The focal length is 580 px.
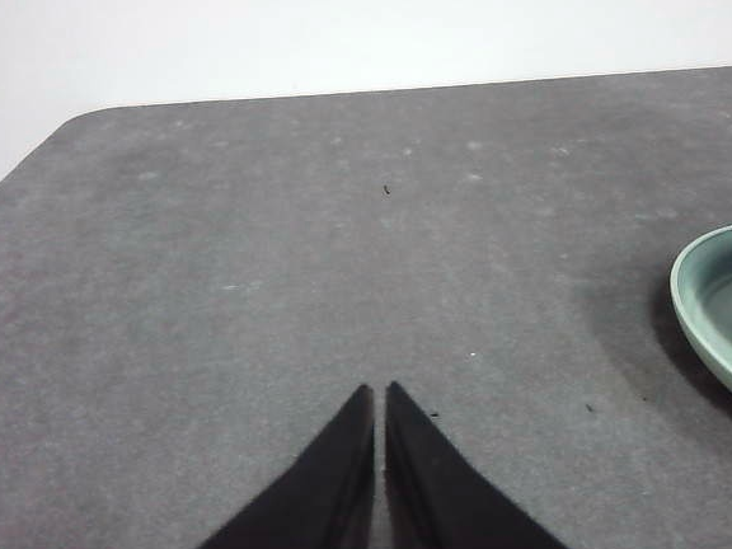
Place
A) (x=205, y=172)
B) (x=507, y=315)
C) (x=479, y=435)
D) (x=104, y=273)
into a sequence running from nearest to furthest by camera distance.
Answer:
(x=479, y=435), (x=507, y=315), (x=104, y=273), (x=205, y=172)

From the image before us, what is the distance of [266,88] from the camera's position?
67.8cm

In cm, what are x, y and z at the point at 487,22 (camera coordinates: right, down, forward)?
(13.9, -29.0, 65.7)

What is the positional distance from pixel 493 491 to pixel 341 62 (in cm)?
65.1

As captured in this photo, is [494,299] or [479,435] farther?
[494,299]

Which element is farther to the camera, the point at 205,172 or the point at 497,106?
the point at 497,106

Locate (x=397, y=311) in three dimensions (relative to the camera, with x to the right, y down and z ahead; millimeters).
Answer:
(18, 22, 337)

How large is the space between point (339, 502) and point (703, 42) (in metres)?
0.803

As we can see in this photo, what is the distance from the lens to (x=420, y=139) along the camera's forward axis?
560mm

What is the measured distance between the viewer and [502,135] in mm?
560

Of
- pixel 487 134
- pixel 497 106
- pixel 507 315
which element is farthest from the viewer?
pixel 497 106

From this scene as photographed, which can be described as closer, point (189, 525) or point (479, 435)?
point (189, 525)

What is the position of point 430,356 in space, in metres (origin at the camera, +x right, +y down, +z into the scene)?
(0.034, 0.043, 0.305)

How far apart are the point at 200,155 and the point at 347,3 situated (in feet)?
0.806

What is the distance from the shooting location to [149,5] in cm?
62.1

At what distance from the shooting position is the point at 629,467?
24.3 centimetres

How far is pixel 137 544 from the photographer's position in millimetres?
227

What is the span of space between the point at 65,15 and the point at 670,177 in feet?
2.034

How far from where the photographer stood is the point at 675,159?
1.619ft

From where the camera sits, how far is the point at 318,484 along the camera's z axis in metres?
0.083

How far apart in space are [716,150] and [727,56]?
0.292m

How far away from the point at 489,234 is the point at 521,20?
37.7cm

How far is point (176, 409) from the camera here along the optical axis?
283 mm
